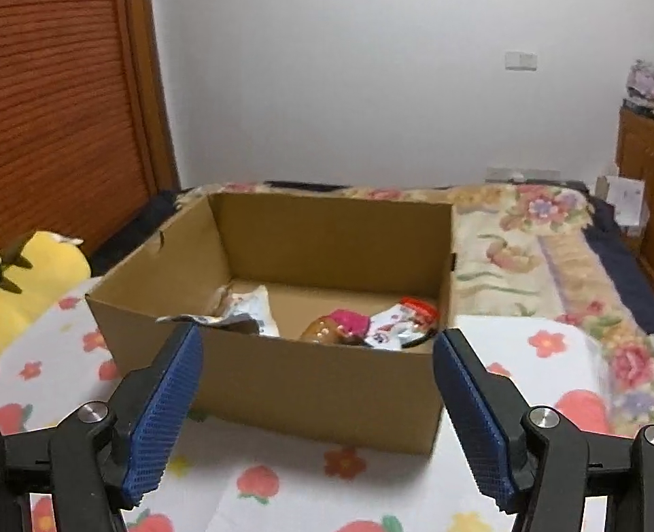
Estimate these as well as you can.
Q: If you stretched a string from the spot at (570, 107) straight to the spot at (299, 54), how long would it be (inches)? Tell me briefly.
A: The Euclidean distance from the spot at (570, 107) to the spot at (299, 54) measures 56.2 in.
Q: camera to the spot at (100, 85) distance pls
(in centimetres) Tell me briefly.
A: In camera coordinates, the spot at (100, 85) has a depth of 101.7 cm.
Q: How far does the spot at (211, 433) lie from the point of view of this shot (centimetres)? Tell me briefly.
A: From where the picture was taken, the spot at (211, 433) is about 34.7 cm away.
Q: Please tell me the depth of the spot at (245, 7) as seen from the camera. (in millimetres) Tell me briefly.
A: The spot at (245, 7) lies at roughly 1821 mm from the camera.
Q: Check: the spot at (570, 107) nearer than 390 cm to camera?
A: Yes
